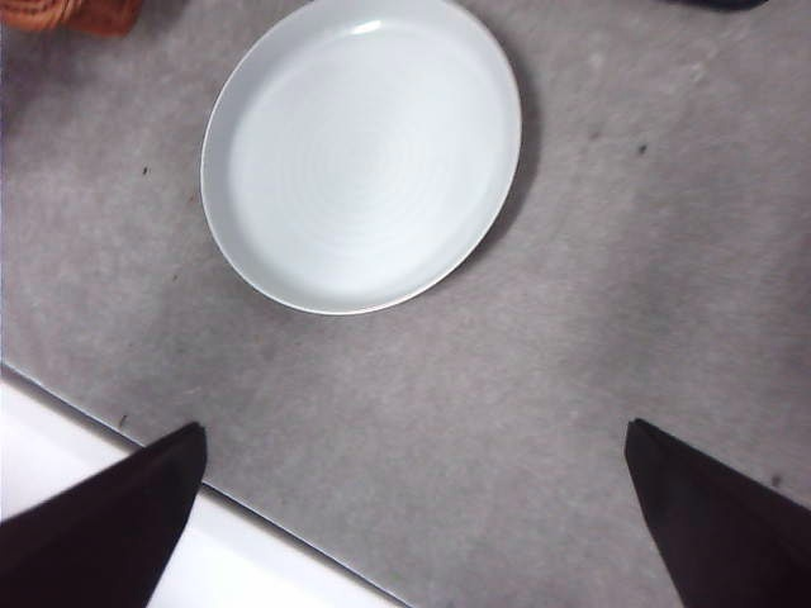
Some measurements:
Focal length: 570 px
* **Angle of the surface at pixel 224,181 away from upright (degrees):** 50
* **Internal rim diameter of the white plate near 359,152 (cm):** 17.6
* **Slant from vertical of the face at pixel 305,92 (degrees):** 88
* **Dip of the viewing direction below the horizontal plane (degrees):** 71
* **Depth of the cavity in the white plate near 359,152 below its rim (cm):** 1.5
